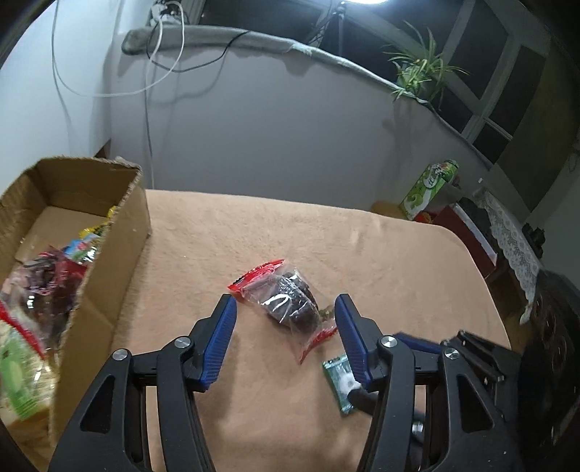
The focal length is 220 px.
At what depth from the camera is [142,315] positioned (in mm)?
130

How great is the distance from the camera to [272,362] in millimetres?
141

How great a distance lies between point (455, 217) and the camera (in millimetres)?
625

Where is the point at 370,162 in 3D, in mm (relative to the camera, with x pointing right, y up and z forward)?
(287, 269, 687)

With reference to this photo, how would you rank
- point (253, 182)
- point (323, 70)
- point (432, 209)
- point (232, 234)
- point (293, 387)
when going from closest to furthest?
point (293, 387) < point (232, 234) < point (323, 70) < point (253, 182) < point (432, 209)

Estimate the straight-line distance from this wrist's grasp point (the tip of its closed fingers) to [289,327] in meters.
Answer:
0.039

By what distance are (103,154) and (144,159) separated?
0.143 metres

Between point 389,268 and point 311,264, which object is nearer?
point 311,264

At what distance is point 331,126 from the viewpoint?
57.0 centimetres

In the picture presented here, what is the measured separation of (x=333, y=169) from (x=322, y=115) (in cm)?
19.4

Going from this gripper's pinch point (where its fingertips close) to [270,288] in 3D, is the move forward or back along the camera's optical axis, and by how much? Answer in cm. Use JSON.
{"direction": "forward", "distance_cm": 2.4}

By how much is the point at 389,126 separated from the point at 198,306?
2.338 feet

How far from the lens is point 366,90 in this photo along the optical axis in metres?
0.487

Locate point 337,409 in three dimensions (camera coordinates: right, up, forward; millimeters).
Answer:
(38, -124, 128)

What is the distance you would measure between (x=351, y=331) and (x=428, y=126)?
0.808 meters

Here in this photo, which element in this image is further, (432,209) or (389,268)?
(432,209)

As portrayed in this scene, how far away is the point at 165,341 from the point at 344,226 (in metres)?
0.222

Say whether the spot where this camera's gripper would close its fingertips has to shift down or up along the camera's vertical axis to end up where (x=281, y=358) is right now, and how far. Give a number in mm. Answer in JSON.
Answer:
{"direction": "down", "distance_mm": 49}

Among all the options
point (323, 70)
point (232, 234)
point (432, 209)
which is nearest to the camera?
point (232, 234)

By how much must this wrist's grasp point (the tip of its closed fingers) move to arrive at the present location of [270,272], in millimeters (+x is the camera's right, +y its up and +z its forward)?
(-11, 12, 36)

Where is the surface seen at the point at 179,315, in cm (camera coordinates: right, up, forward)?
(-7.6, -5.3, 14.1)

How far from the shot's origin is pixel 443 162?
68.9 centimetres

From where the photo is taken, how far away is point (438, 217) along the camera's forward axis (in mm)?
683

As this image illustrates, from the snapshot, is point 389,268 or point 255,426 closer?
point 255,426

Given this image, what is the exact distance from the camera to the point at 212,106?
1.553 feet

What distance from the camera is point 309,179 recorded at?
70.6 cm

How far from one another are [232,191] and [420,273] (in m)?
0.593
